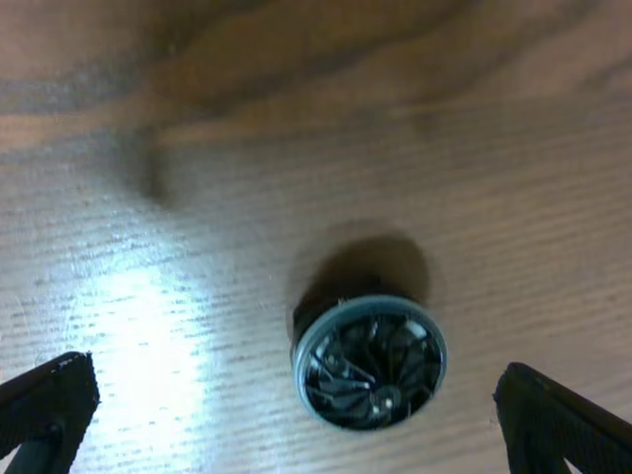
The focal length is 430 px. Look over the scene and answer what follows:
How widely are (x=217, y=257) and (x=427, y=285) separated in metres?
0.08

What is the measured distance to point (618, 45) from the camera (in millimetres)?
145

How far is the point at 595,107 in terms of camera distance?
0.15 meters

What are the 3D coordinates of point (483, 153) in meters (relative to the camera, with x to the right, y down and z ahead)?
(0.057, -0.029, 0.149)

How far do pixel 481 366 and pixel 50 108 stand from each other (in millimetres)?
179

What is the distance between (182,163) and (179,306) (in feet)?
0.16

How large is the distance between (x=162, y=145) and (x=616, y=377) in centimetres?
20.5

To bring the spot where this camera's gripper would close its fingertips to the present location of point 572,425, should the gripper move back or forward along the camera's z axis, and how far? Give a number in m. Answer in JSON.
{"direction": "back", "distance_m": 0.021}

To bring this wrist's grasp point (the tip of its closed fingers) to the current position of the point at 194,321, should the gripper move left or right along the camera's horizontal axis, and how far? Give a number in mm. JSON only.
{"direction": "left", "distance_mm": 38}

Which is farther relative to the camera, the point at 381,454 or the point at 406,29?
the point at 381,454

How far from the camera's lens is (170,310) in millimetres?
147

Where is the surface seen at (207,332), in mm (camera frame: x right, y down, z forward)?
(-39, 34, 151)

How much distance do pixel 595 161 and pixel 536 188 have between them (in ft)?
0.08

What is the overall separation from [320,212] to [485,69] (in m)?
0.07

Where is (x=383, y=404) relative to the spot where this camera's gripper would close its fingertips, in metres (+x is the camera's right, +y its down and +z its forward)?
(0.028, 0.021, 0.047)

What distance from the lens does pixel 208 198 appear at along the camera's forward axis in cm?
13.8

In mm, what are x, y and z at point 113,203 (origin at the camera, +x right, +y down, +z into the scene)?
(-65, -11, 133)

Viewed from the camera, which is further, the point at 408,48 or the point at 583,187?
the point at 583,187

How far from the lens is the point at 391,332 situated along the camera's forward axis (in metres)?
0.14

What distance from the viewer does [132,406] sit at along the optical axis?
155 mm

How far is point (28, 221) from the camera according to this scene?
0.13 meters

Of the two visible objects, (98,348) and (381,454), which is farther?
(381,454)

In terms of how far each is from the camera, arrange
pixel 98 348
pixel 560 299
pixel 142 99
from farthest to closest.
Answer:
pixel 560 299
pixel 98 348
pixel 142 99

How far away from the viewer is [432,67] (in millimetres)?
137

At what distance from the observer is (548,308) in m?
0.17

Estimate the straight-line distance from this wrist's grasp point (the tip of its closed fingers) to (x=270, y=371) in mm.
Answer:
68

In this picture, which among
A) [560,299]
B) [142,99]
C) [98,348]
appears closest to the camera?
[142,99]
